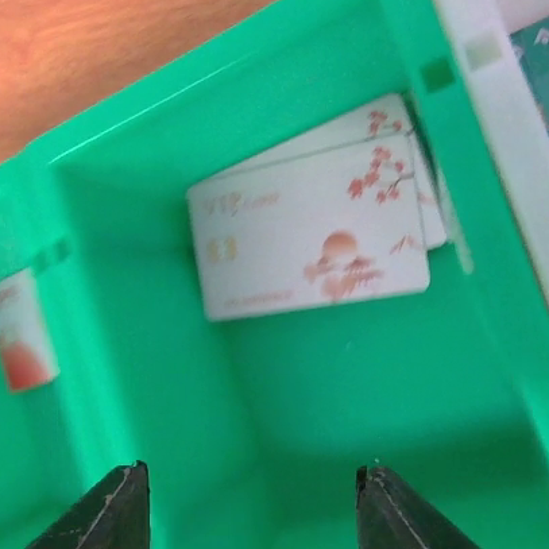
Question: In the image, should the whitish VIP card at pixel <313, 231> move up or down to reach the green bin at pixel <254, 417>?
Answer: down

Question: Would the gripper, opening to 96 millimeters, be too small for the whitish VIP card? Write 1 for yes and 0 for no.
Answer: 0

